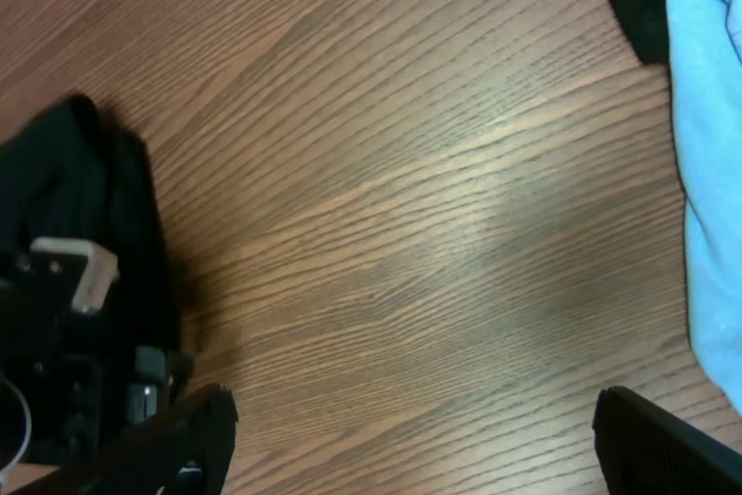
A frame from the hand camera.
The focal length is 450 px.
1. The black cloth at [65, 179] is on the left or the right of the end effector?
left
2. Side offset from my fingertips to the dark cloth at [645, 21]? (Unit: millimeters)
126 millimetres right
3. How far ahead of your fingertips is the dark cloth at [645, 21], counting only the way the gripper faces? (Unit: millimeters)
202 millimetres
